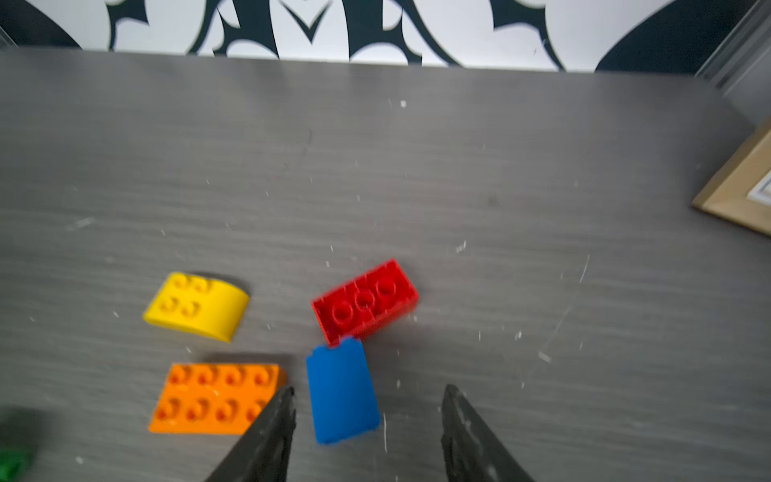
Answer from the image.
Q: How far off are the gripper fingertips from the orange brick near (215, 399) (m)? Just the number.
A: 0.096
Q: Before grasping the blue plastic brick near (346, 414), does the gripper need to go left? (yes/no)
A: yes
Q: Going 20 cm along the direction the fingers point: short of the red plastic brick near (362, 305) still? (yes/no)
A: no
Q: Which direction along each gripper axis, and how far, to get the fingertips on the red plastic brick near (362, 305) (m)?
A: left: 0.007, down: 0.023, forward: 0.076
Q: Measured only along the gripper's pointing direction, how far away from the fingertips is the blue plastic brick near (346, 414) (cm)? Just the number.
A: 1.6
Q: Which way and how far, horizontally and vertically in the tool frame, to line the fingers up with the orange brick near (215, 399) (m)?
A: left: 0.082, down: 0.042
